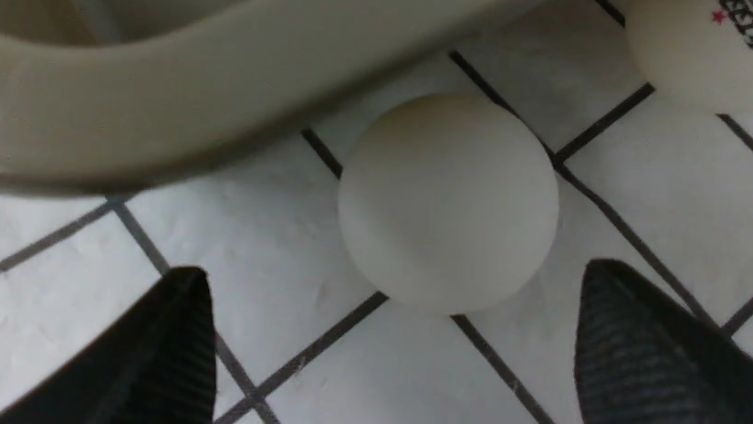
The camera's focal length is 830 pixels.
| the plain ball near (448,198) width estimate (millimeters) | 40 |
